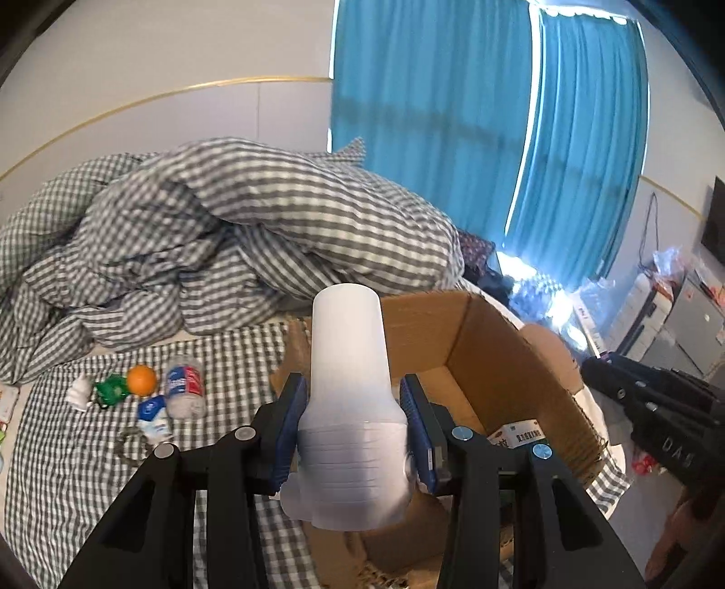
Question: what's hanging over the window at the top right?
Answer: It's a pair of blue curtains.

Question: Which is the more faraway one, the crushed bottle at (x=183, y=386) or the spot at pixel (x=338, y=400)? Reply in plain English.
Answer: The crushed bottle at (x=183, y=386) is deeper.

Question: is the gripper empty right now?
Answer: No, it's holding something.

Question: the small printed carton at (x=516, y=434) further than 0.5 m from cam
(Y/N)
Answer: N.

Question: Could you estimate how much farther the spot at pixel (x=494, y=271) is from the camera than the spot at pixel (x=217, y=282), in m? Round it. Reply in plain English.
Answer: Around 1.45 m deeper.

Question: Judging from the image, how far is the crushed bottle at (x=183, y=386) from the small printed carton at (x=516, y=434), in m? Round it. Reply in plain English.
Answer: Best guess: 0.41 m.

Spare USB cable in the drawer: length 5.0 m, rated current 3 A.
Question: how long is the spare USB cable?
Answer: The spare USB cable is 5.0 m long.

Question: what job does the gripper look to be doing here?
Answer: It looks to be moving a white bottle into or out of a cardboard box on the bed.

